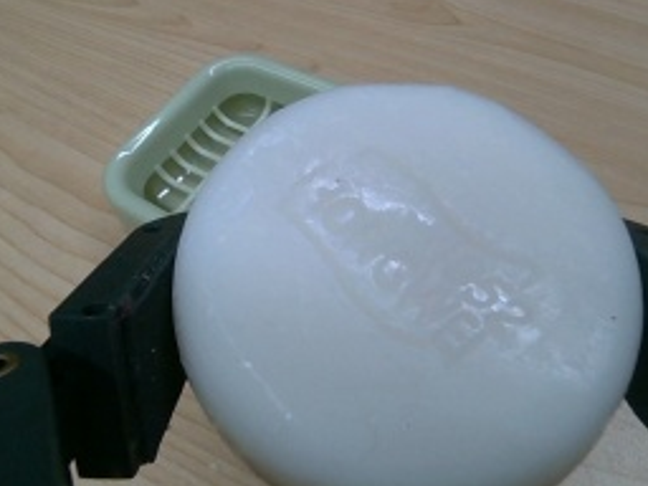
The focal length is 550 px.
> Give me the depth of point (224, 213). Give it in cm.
Close to 7.8 cm.
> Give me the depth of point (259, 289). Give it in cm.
Close to 7.2 cm.
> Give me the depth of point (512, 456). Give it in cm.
Close to 6.4 cm.
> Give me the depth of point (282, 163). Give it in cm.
Close to 7.9 cm.
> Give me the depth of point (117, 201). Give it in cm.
Close to 18.8 cm.
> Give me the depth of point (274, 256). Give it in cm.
Close to 7.4 cm.
